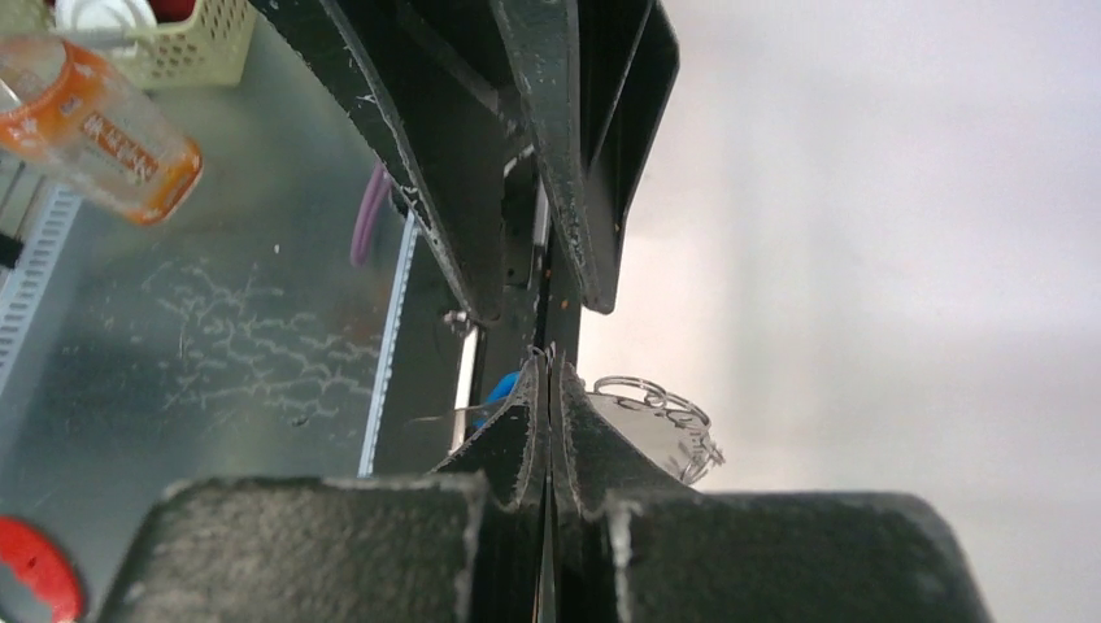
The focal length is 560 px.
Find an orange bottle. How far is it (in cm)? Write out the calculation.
Location: (86, 129)
Opposite edges: (58, 176), (120, 75)
Apparent span = √((120 − 58)² + (176 − 75)²) = 119 px
True span ≈ 9.2 cm
Depth = focal length × true span ÷ apparent span = 560 × 9.2 ÷ 119 = 43.3 cm
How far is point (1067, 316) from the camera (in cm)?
44.5
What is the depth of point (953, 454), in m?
0.42
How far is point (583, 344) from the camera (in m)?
0.47
